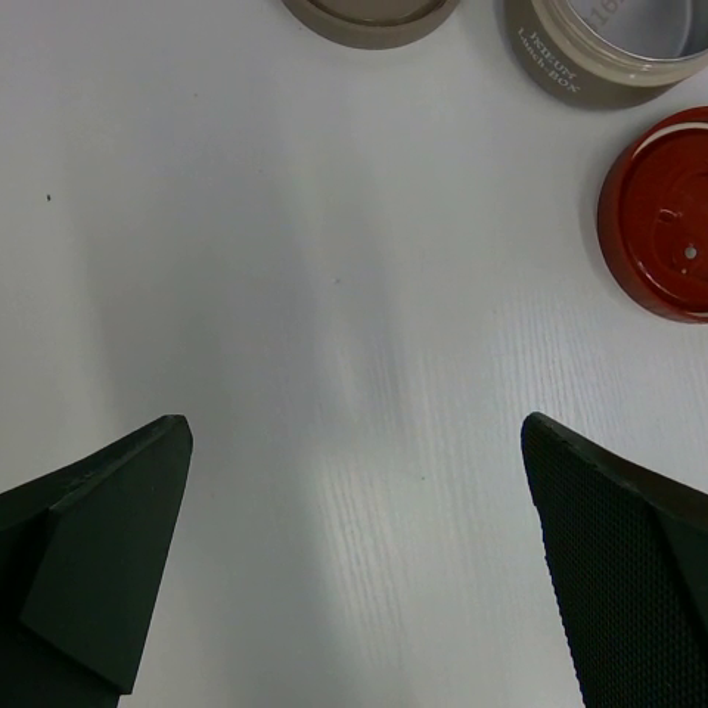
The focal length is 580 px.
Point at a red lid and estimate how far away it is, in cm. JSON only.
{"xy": [704, 205], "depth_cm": 31.7}
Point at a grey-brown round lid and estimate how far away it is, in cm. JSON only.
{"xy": [354, 22], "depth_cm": 29.8}
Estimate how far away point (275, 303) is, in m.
0.300
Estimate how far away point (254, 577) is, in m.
0.297
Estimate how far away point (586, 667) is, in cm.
10.9
